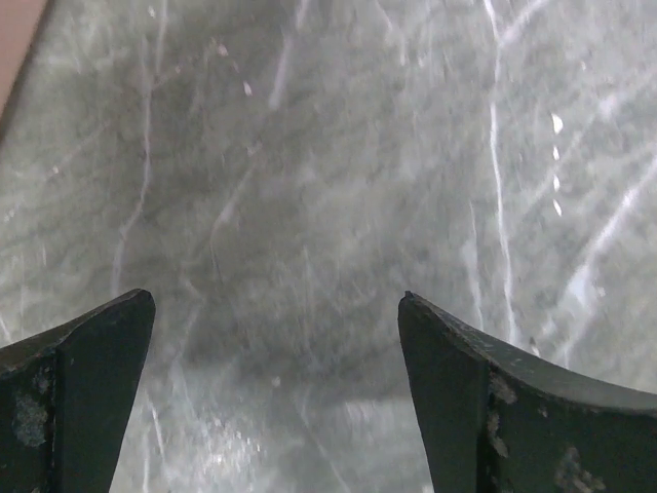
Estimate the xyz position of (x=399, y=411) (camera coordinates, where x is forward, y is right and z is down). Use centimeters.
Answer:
(16.6, 2.6, 6.1)

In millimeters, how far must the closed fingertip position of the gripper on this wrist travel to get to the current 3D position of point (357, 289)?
32

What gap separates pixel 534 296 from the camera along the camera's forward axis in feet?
0.552

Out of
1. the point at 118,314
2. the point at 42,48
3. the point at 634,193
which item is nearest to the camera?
the point at 118,314

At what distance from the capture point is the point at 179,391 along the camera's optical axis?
157mm

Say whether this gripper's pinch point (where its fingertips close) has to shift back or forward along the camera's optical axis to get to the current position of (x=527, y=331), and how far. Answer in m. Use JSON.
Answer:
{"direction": "forward", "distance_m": 0.021}

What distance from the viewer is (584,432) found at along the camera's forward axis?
0.058 meters

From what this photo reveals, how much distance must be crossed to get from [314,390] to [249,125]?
0.323 ft

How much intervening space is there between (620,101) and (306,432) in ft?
0.543

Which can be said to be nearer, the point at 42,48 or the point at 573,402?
the point at 573,402

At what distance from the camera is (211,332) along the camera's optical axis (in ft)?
0.517

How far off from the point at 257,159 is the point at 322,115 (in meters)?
0.028

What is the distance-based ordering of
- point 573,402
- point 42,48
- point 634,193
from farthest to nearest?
point 634,193 → point 42,48 → point 573,402

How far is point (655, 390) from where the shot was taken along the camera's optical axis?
17.5cm

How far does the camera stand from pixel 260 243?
0.517ft

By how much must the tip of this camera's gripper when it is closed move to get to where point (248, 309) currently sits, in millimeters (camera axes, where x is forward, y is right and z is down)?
(10, -10, 4)

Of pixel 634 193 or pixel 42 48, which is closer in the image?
pixel 42 48

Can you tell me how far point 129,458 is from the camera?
0.157 m

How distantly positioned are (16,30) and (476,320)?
18.3 cm

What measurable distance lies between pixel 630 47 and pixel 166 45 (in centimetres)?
16.5

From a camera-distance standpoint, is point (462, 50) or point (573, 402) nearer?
point (573, 402)

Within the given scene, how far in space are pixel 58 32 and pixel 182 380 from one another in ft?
0.429

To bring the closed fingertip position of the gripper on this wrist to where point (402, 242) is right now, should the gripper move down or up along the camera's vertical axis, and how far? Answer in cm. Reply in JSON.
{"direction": "up", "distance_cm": 2.0}

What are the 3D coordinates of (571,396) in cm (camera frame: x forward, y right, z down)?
(7.0, 3.7, 2.3)

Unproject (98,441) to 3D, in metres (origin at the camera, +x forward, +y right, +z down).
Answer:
(0.105, -0.057, 0.048)

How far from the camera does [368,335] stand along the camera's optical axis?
163 millimetres

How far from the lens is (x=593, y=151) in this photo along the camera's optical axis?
0.549ft
